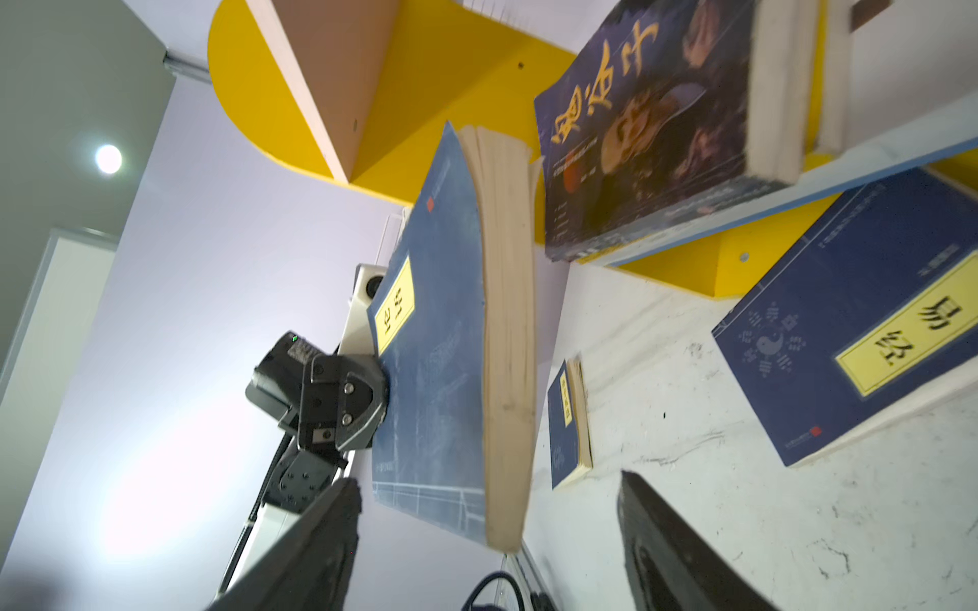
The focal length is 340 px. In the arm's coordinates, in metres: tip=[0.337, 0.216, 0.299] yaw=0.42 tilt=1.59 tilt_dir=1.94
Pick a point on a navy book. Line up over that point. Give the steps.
Navy book: at (857, 319)
Spot straight below the gripper: right of the picture
Gap right in the picture ≈ 0.055 m (as if seen from straight overhead; perspective puts the point's pixel left of the landing spot)
Gap up in the picture ≈ 0.141 m
Picture right, in the arm's axes = (cos(yaw), sin(yaw)) = (cos(0.42), sin(0.42)) = (0.913, 0.408)
Picture up, in the arm's axes = (-sin(yaw), cos(yaw)) = (-0.408, 0.913)
Move = gap right × picture right + gap up × picture up = 0.055 × (0.913, 0.408) + 0.141 × (-0.408, 0.913) = (-0.007, 0.151) m
Target = tip + move = (0.337, 0.216) + (-0.007, 0.151) = (0.330, 0.367) m
Length of the move = √((-0.007)² + 0.151²) = 0.151 m
Lined up already (within 0.02 m)? 0.151 ≥ 0.02, so no
